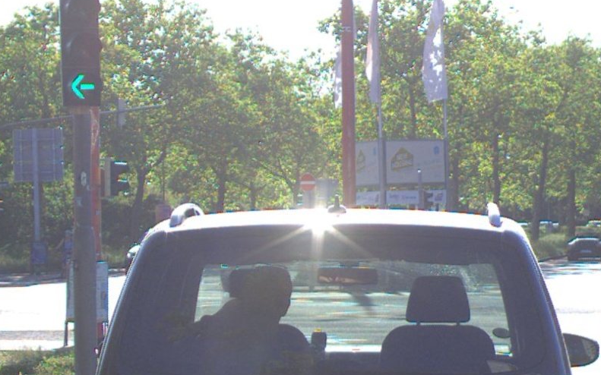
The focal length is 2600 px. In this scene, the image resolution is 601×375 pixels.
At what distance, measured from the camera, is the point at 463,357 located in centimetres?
811

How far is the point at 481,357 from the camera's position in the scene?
26.6ft

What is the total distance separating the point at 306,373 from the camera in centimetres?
978

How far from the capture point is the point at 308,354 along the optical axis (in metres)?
9.81

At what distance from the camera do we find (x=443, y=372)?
316 inches

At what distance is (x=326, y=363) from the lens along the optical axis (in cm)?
991
